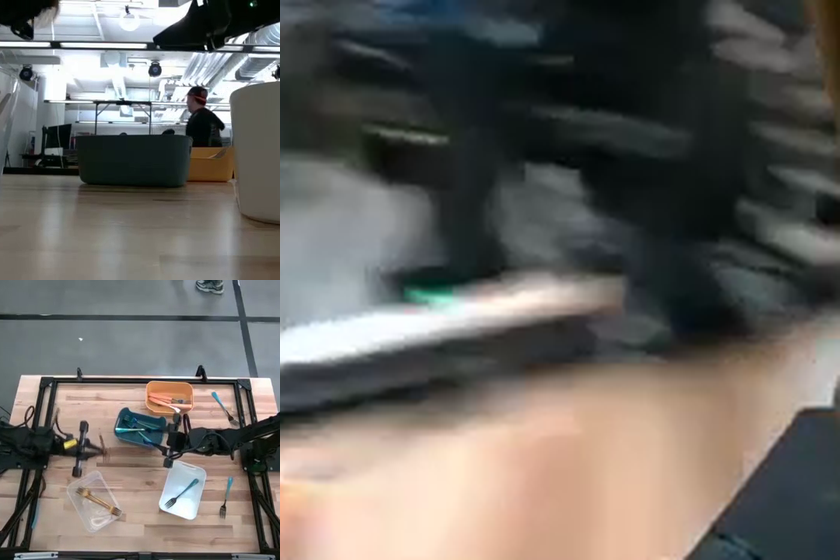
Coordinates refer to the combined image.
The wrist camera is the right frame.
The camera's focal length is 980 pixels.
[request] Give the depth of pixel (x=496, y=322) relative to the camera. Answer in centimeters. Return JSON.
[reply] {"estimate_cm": 81.0}
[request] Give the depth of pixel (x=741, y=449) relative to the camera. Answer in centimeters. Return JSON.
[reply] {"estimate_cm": 56.2}
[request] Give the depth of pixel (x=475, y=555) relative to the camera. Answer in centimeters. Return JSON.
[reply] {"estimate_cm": 54.9}
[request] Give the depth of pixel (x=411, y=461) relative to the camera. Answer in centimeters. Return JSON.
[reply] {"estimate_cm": 67.2}
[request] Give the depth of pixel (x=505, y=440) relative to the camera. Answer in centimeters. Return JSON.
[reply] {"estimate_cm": 66.1}
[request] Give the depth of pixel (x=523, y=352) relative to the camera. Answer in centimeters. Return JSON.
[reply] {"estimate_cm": 74.6}
